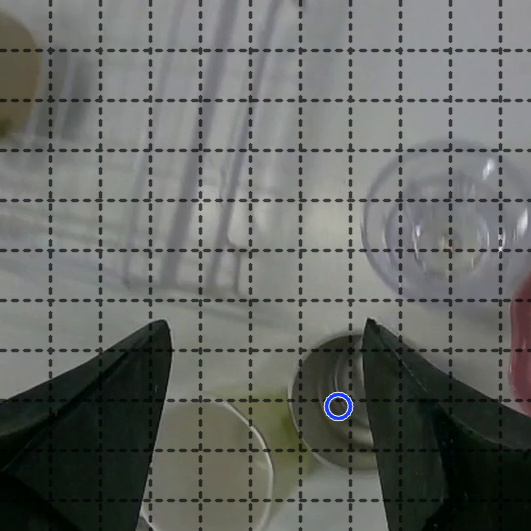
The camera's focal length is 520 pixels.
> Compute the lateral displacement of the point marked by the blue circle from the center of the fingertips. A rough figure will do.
4 cm right
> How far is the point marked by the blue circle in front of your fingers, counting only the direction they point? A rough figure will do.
6 cm
